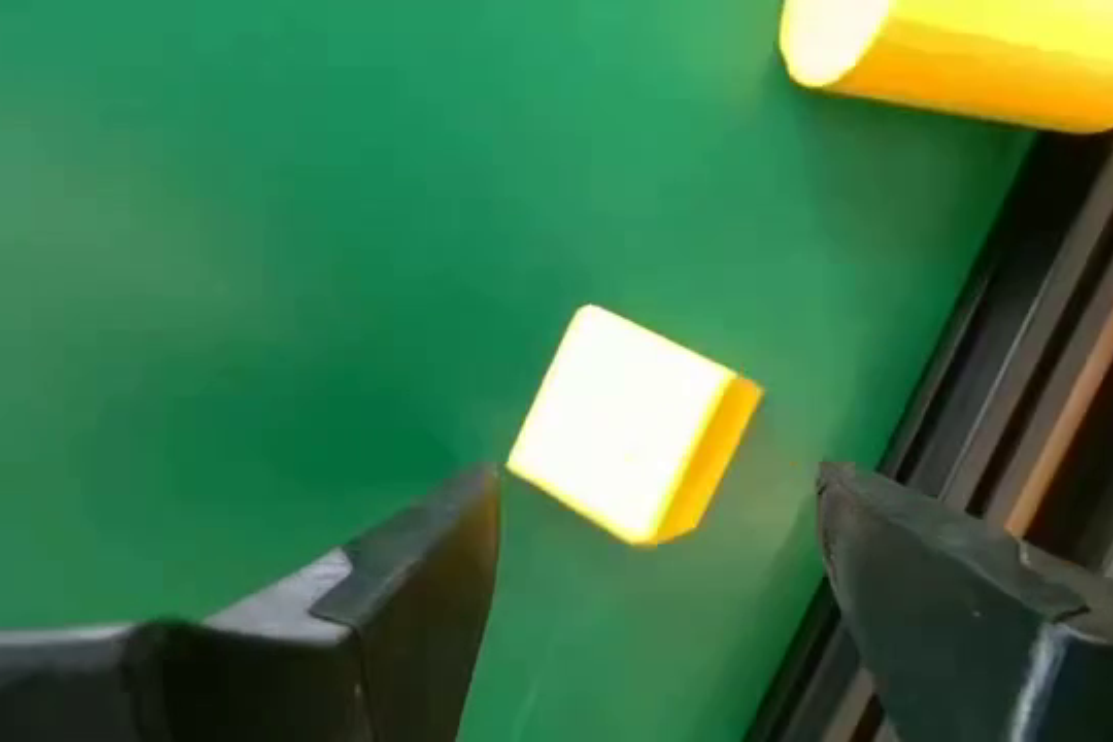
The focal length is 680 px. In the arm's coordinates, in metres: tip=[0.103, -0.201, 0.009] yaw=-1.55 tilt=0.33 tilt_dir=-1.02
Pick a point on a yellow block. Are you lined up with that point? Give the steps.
Yellow block: pixel (633, 425)
Spot straight below the gripper: (671, 489)
Offset right in the picture ≈ -0.005 m
Offset up in the picture ≈ 0.009 m
Picture right, in the arm's axes = (cos(yaw), sin(yaw)) = (cos(-1.55), sin(-1.55)) = (0.021, -1.000)
Picture up, in the arm's axes = (-sin(yaw), cos(yaw)) = (1.000, 0.021)
Move = offset right · picture right + offset up · picture up = -0.005 · (0.021, -1.000) + 0.009 · (1.000, 0.021) = (0.009, 0.005) m
Target = tip + move = (0.103, -0.201) + (0.009, 0.005) = (0.112, -0.196) m
Length of the move = √(0.009² + 0.005²) = 0.010 m
Lined up (within 0.02 m)? 0.010 < 0.02, so yes
